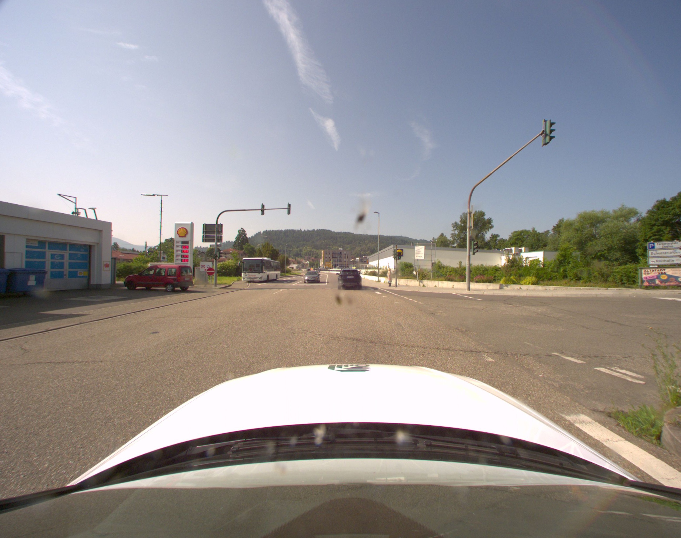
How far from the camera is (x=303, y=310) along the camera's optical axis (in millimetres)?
9802

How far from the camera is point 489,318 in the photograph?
25.5 ft

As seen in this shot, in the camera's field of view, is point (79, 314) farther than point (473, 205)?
No

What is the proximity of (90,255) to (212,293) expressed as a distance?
25.5ft

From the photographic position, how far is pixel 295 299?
13476 millimetres

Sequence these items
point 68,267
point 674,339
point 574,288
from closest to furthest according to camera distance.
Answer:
1. point 674,339
2. point 574,288
3. point 68,267

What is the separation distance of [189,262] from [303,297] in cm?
1189

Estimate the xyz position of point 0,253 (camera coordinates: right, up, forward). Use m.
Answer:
(-16.14, 0.67, 11.95)

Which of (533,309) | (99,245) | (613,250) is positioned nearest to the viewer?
(533,309)

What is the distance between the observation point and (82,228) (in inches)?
607

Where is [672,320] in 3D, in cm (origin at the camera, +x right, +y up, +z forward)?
(845, -135, 657)

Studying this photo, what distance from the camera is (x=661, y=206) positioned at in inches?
1641

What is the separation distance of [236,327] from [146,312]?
5304 mm

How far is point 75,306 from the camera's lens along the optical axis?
34.2 ft

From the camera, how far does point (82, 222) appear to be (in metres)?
15.2

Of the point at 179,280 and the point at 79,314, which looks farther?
the point at 179,280

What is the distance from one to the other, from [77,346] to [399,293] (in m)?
14.3

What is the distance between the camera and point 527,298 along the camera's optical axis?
1182cm

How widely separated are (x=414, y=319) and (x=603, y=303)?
7.73m

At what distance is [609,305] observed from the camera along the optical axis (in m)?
8.94

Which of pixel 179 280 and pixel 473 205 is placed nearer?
pixel 473 205

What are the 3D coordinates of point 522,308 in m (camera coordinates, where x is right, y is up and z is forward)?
(6.45, -1.47, 9.28)

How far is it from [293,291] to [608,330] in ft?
51.2
